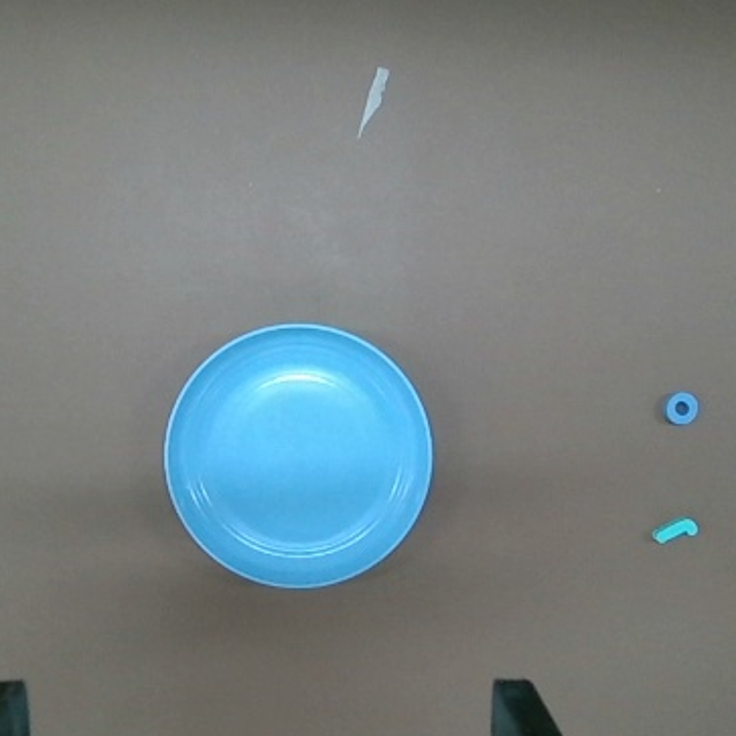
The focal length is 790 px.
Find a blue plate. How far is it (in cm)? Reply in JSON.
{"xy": [299, 436], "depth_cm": 59.8}
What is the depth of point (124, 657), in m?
0.617
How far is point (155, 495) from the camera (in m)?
0.606
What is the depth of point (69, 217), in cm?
58.3
